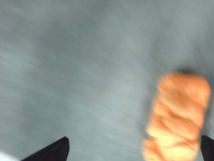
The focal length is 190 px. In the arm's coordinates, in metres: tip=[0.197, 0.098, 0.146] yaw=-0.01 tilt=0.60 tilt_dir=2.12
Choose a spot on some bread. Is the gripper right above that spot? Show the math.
Bread: at (177, 120)
Spot straight below the gripper: (163, 133)
Offset right in the picture ~ 0.016 m
Offset up in the picture ~ 0.015 m
Picture right, in the arm's axes = (cos(yaw), sin(yaw)) = (cos(-0.01), sin(-0.01)) = (1.000, -0.010)
Picture up, in the arm's axes = (-sin(yaw), cos(yaw)) = (0.010, 1.000)
Move = offset right * picture right + offset up * picture up = 0.016 * (1.000, -0.010) + 0.015 * (0.010, 1.000) = (0.016, 0.015) m
Goal = tip + move = (0.197, 0.098) + (0.016, 0.015) = (0.213, 0.113) m
Distance to move = sqrt(0.016**2 + 0.015**2) = 0.022 m
Lined up (within 0.02 m)? 0.022 >= 0.02, so no
